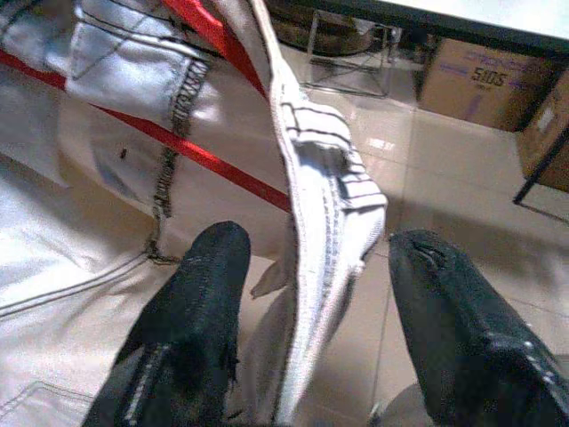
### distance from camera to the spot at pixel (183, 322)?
I'd estimate 6.2 cm.

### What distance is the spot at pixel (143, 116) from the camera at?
The camera is 13.9 cm from the spot at pixel (143, 116).

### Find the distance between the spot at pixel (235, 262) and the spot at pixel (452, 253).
Straight line: 4.9 cm.

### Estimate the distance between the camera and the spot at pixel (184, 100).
The spot at pixel (184, 100) sits about 13.1 cm away.

